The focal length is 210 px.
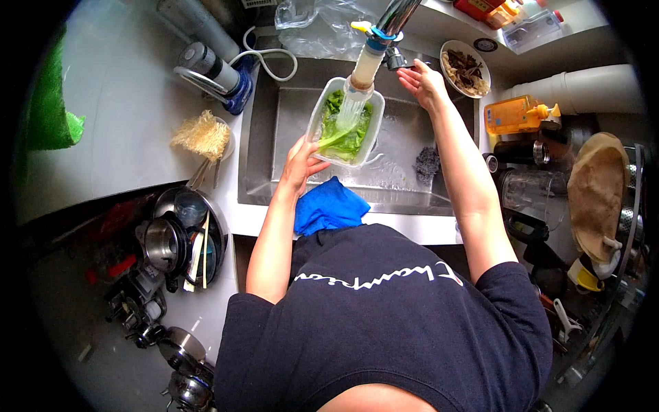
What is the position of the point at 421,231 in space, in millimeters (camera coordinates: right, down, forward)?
(220, 90, 516)

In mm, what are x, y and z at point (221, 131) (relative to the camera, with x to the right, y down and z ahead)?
(-228, -131, 360)

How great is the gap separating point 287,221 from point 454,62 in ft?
1.872

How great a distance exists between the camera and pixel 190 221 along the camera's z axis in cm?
42.4

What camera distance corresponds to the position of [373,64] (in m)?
0.221

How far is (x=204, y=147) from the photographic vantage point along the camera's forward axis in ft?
1.073

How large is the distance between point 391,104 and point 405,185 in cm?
29.3

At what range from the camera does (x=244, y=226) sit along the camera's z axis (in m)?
0.498

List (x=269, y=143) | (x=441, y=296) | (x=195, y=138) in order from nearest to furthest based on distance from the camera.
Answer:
(x=441, y=296)
(x=195, y=138)
(x=269, y=143)

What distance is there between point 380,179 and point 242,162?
17.55 inches

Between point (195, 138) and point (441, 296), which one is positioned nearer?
point (441, 296)

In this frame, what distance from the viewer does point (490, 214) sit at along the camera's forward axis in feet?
0.805

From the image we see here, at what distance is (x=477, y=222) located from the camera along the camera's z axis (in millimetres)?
251

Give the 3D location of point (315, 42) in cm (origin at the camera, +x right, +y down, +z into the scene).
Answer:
(-5.1, -36.2, 39.8)

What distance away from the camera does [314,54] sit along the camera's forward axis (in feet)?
1.349

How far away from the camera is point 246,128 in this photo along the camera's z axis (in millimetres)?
455

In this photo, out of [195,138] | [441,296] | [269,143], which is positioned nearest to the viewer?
[441,296]

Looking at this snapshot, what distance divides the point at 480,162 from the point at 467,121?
0.488 m

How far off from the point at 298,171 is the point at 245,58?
329 millimetres

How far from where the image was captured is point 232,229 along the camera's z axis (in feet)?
1.617

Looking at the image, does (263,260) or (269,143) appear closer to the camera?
(263,260)

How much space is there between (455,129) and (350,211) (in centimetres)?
28.9
